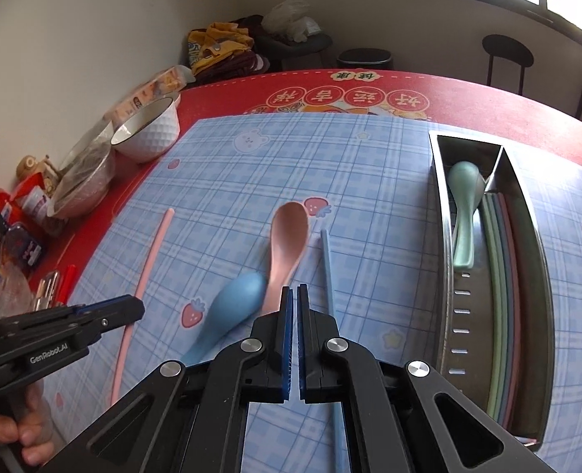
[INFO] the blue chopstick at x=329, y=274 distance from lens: 8.1 inches
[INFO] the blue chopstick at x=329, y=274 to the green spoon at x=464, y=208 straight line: 5.3 inches
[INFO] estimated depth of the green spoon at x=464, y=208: 7.4 inches
